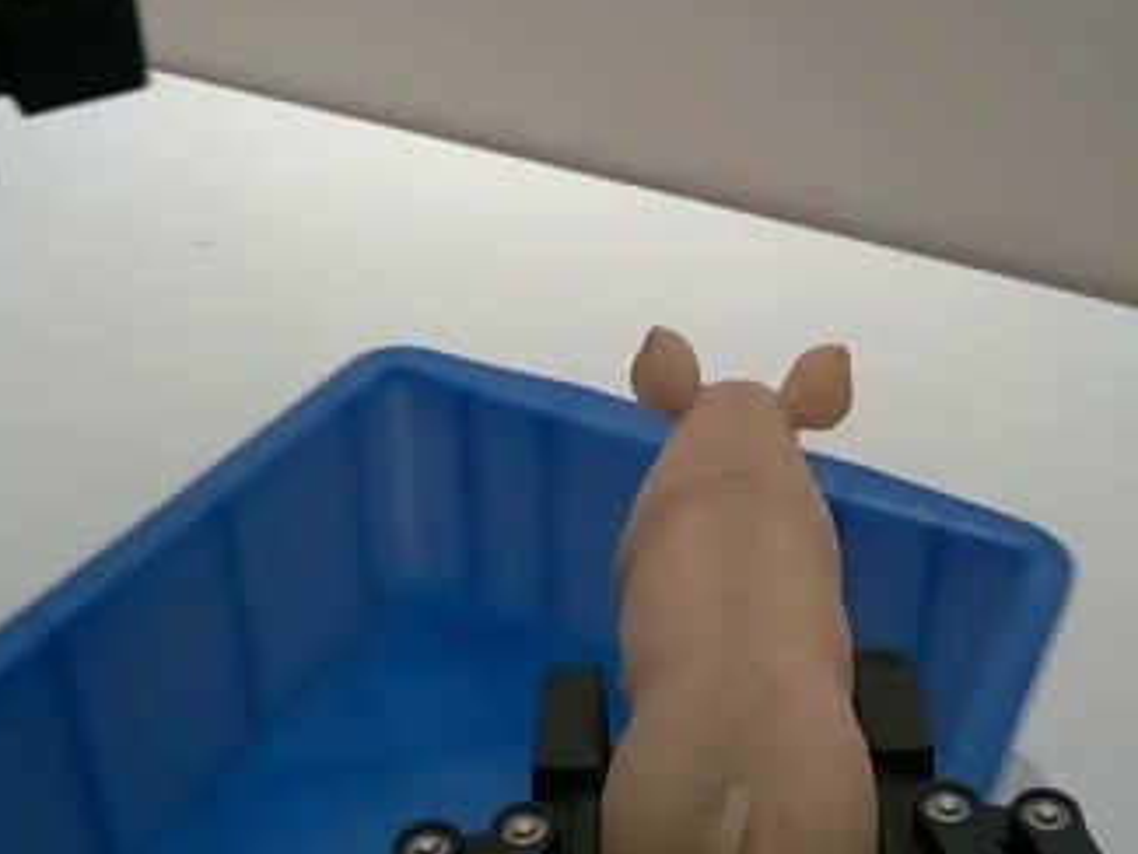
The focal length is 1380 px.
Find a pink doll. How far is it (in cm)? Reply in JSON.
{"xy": [726, 568], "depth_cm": 15.6}
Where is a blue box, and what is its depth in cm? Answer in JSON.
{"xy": [103, 673], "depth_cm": 27.5}
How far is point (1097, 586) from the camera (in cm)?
39.6
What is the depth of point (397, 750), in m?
0.327
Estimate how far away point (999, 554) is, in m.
0.293
